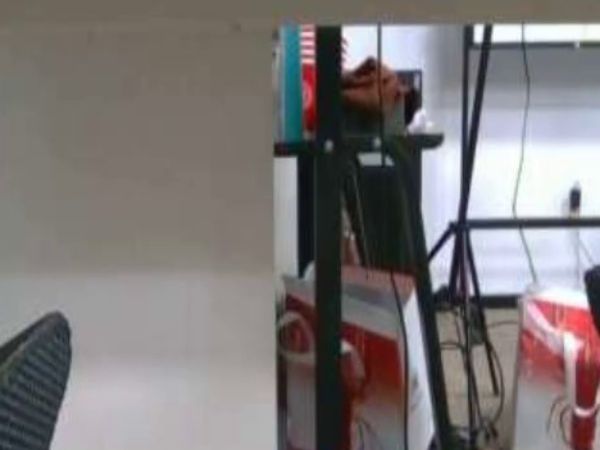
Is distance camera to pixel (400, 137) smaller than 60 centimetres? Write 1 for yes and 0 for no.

0

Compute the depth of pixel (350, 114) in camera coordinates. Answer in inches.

39.1

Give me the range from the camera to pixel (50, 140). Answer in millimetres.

812

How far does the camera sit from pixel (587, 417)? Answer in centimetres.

141.4

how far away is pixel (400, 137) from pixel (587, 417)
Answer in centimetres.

77.2

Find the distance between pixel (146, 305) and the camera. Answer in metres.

0.839

